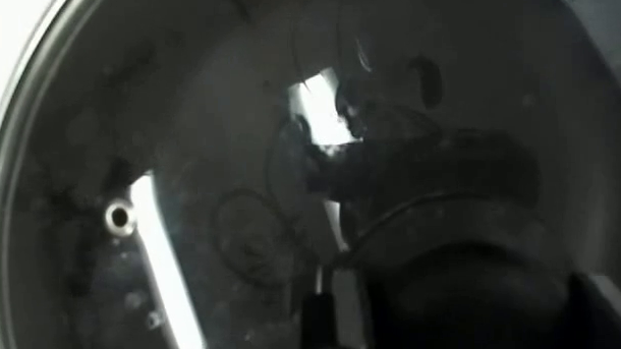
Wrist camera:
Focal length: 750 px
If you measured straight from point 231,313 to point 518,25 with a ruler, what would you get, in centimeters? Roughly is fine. ~12 centimeters
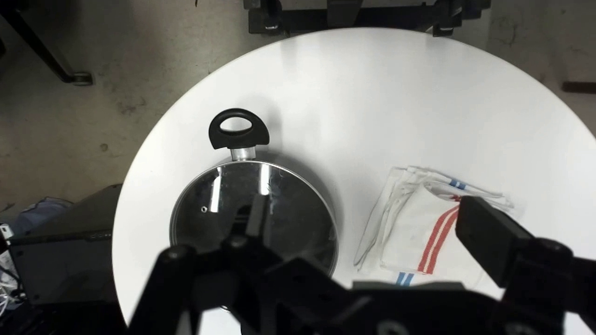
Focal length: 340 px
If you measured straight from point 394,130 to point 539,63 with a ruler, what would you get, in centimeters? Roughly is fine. ~99 centimeters
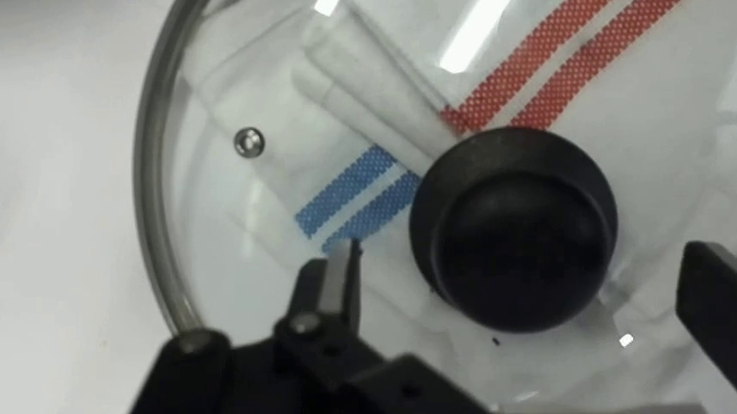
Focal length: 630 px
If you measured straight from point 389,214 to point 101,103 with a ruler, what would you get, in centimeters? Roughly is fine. ~11 centimeters
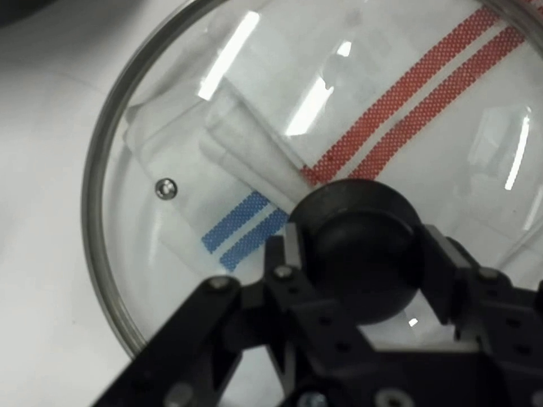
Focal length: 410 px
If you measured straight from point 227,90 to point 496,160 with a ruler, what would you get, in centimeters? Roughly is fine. ~13 centimeters
